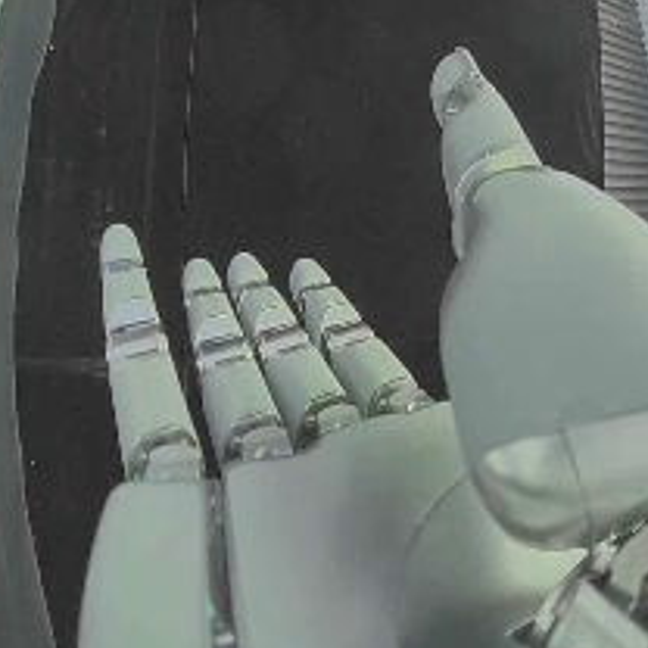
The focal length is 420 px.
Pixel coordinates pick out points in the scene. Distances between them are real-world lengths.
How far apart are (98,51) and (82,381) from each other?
0.48 m

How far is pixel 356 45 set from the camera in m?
0.76

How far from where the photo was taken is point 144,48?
0.72 m

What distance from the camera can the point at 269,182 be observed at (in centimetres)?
78.2

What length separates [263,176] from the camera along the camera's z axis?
782mm

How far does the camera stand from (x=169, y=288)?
0.80 meters

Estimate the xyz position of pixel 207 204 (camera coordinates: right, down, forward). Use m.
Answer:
(-0.223, -0.168, 0.778)

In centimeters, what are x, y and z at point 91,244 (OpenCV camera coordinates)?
(-43.6, -8.9, 74.3)

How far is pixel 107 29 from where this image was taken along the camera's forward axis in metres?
0.68

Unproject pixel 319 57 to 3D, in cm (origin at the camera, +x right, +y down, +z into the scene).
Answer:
(-2.4, -41.5, 76.3)

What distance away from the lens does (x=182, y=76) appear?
748mm

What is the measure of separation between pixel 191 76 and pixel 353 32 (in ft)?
1.10

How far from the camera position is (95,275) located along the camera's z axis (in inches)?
29.65

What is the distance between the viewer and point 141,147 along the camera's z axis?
2.469 feet
